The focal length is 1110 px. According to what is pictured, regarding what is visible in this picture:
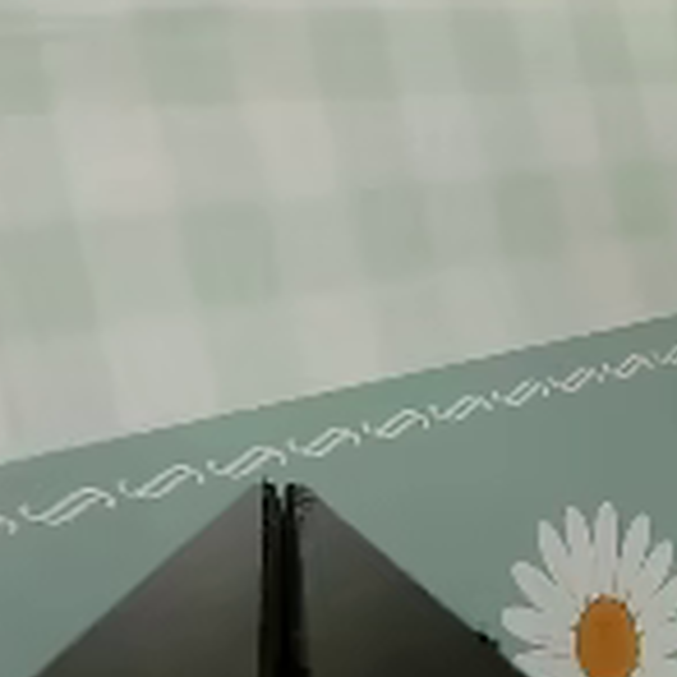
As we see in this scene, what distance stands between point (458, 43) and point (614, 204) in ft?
0.35

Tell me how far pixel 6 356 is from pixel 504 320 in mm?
212

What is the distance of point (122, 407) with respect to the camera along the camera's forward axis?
1.211ft

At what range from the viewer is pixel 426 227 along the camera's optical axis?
454 mm

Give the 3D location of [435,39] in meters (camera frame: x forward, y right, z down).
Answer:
(0.475, 0.041, -0.128)

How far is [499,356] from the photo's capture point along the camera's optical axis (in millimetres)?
464

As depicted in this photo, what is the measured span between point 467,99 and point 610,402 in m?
0.15

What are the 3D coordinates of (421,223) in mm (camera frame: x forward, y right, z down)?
(453, 34, -47)

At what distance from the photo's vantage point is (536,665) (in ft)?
1.46

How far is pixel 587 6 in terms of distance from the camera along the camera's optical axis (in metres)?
0.53

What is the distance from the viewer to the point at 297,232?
1.378ft

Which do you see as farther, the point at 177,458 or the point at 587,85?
the point at 587,85

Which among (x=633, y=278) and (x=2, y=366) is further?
(x=633, y=278)

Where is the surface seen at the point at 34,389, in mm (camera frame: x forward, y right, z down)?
(354, -98, 16)

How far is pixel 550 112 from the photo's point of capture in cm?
50.4

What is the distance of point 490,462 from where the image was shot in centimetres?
45.1

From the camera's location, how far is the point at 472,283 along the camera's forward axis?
46.3 cm

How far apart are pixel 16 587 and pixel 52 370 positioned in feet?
0.23

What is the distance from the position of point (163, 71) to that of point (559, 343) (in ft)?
0.67

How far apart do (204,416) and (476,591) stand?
0.13m

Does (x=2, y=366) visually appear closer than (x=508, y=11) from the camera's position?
Yes
